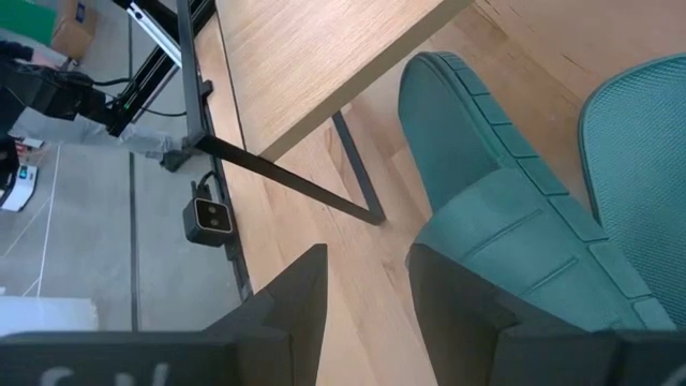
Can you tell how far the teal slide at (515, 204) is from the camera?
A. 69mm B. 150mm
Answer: B
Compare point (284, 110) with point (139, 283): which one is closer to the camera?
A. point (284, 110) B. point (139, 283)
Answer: A
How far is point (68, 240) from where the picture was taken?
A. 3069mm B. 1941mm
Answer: A
